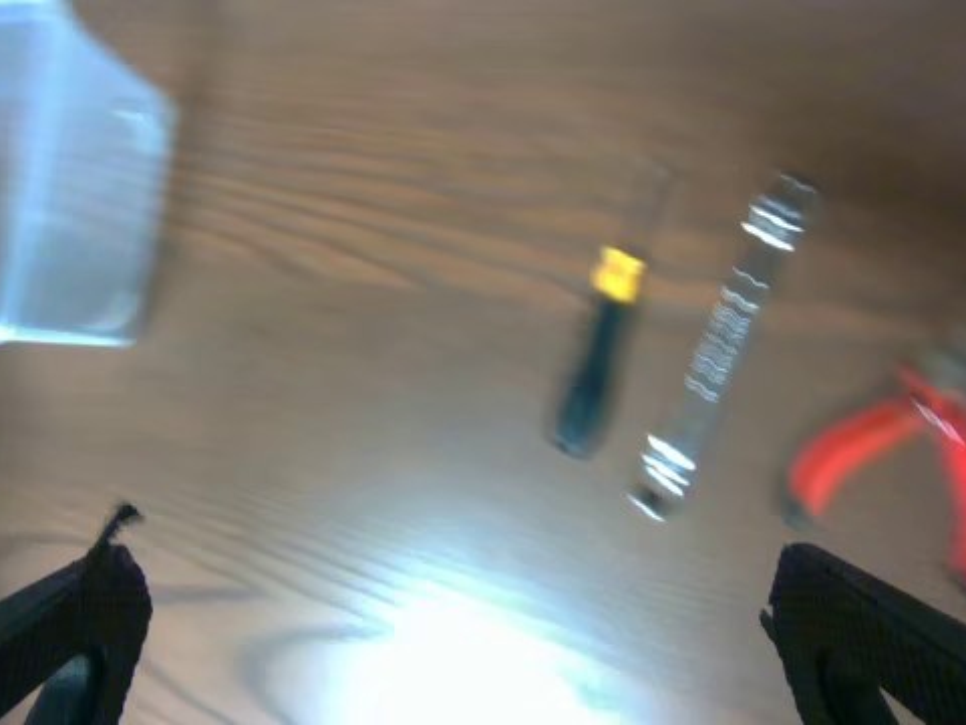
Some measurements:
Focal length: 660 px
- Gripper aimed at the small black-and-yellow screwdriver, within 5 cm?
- No.
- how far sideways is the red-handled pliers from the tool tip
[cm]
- 20.9 cm right.
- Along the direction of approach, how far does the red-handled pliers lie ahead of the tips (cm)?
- Approximately 17.8 cm.
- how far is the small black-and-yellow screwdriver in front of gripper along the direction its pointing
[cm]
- Approximately 24.1 cm.
